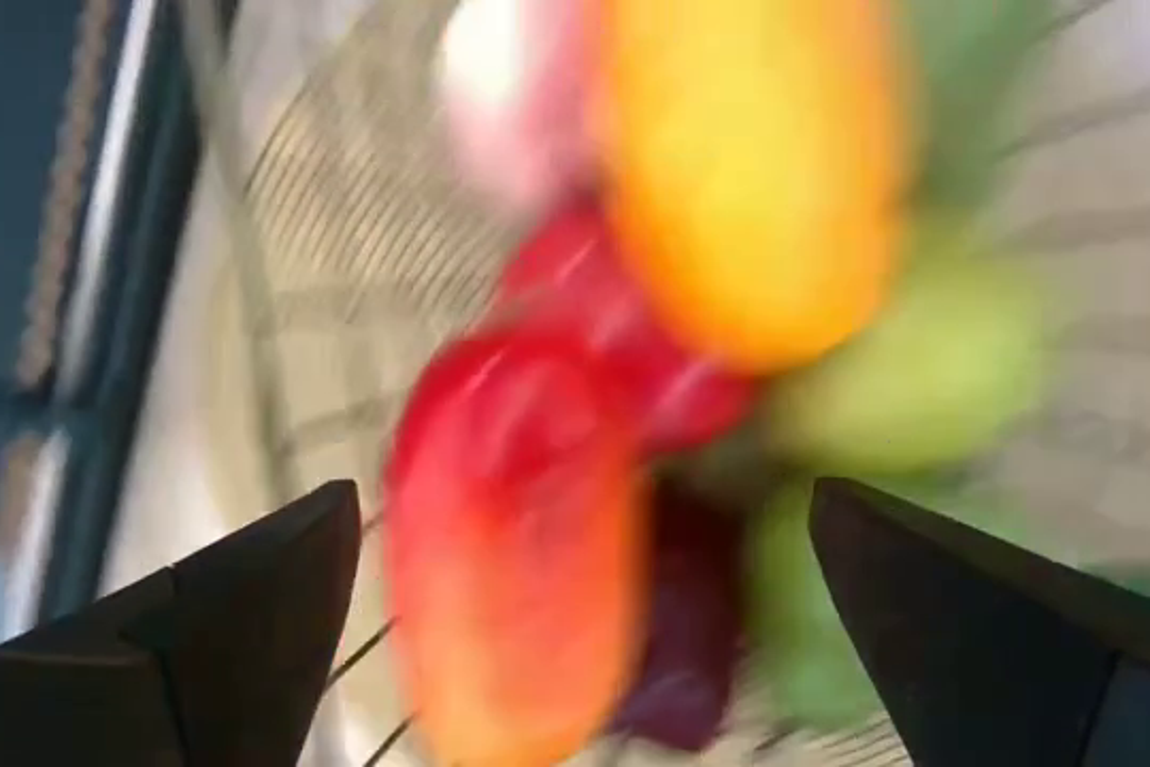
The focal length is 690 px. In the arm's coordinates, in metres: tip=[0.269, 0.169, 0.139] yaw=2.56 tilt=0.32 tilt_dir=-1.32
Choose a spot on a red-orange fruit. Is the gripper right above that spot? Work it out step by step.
Red-orange fruit: pixel (497, 531)
Where the gripper would land: (607, 466)
Gap right in the image ≈ -0.022 m
Gap up in the image ≈ -0.014 m
Image right, in the arm's axes = (cos(yaw), sin(yaw)) = (cos(2.56), sin(2.56)) = (-0.836, 0.549)
Image up, in the arm's axes = (-sin(yaw), cos(yaw)) = (-0.549, -0.836)
Move = gap right * image right + gap up * image up = -0.022 * (-0.836, 0.549) + (-0.014) * (-0.549, -0.836) = (0.026, 0.000) m
Target = tip + move = (0.269, 0.169) + (0.026, 0.000) = (0.295, 0.169) m
Length of the move = sqrt(0.026^2 + 0.000^2) = 0.026 m
Lined up (within 0.02 m)? 0.026 >= 0.02, so no
